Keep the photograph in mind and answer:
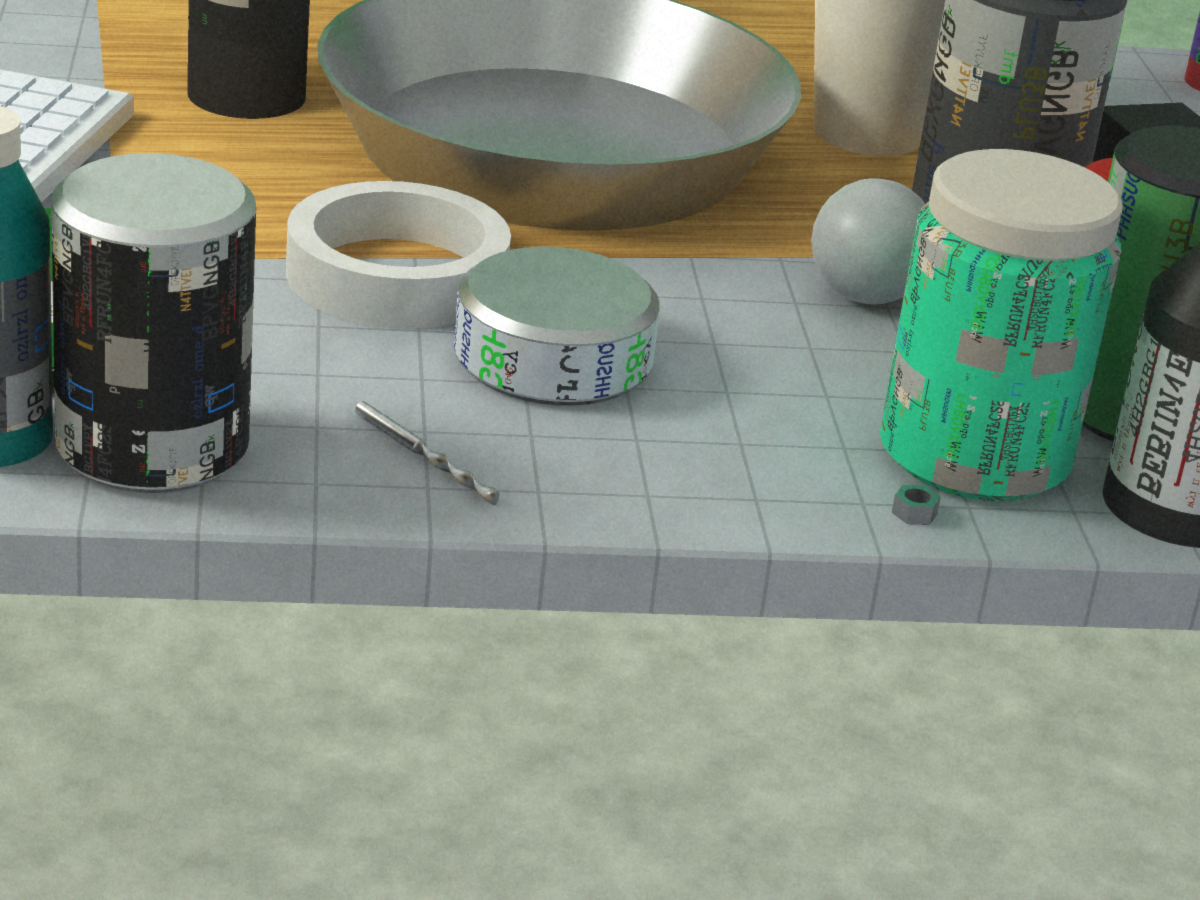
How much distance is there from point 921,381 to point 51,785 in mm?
1369

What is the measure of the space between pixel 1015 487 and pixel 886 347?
135 millimetres

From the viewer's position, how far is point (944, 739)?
2.351 m

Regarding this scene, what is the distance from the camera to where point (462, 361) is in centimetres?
104.0

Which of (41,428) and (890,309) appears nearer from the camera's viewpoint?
(41,428)

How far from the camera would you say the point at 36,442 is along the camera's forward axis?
951mm

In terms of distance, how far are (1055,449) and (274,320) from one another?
33.5 centimetres

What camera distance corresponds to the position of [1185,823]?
2276 mm

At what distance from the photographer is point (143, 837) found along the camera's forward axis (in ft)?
6.949

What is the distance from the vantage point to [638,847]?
85.45 inches

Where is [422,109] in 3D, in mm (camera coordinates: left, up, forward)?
(90, 174, 1269)

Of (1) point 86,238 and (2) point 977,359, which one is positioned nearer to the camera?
(1) point 86,238

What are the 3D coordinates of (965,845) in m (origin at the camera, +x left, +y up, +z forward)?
(-0.326, -0.352, 2.217)

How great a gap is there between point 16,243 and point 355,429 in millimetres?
161

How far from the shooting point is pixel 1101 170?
1.113m

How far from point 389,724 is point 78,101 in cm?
116.4

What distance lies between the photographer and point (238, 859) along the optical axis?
210.5 centimetres

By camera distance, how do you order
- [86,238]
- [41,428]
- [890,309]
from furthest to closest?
[890,309], [41,428], [86,238]

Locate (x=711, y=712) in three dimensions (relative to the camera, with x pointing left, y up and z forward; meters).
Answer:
(-0.105, -0.248, 2.352)

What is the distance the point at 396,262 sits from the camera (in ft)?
3.696

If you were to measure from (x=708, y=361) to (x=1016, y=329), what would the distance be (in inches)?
6.60

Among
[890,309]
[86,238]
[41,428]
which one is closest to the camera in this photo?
[86,238]
